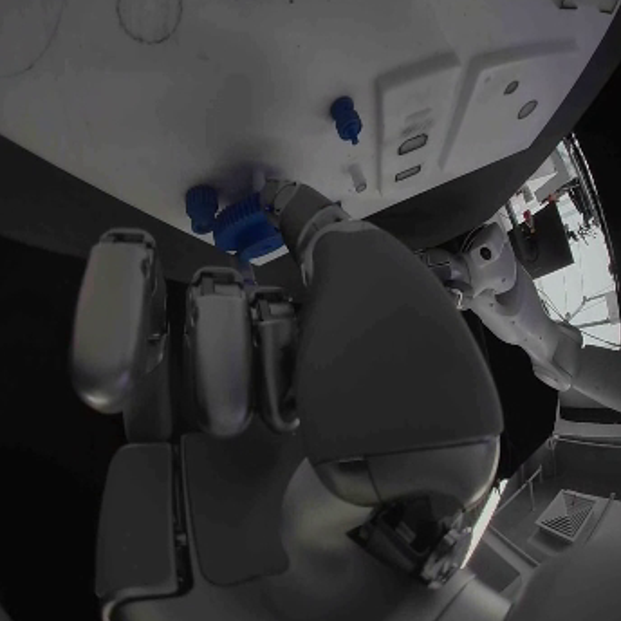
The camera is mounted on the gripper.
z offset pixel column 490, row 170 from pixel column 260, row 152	119 mm
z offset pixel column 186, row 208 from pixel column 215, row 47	69 mm
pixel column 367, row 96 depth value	109 mm
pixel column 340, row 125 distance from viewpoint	110 mm
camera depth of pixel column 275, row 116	106 mm
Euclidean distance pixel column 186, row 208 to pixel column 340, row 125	101 mm
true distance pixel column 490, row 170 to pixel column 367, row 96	253 mm
